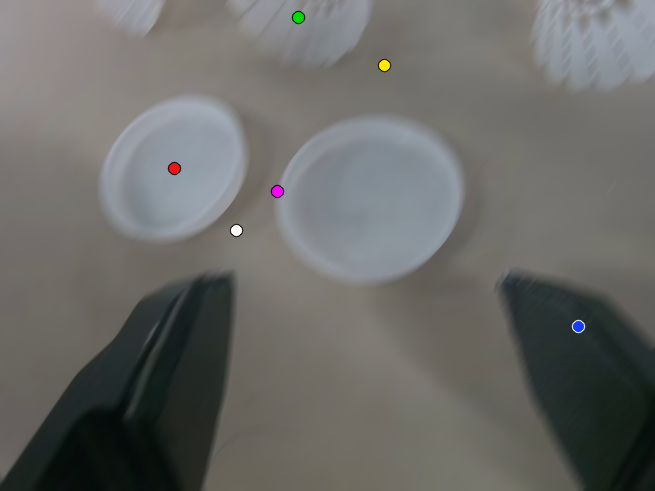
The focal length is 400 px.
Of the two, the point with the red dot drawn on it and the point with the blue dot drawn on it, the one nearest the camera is the point with the blue dot drawn on it.
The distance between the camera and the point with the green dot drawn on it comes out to 19.9cm.
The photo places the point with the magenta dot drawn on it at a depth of 16.7cm.
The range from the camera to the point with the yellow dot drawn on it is 17.8cm.
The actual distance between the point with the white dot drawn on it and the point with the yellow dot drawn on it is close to 9.7cm.
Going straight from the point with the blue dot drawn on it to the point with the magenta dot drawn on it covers 12.2cm.
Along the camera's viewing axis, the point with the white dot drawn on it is 16.6cm out.
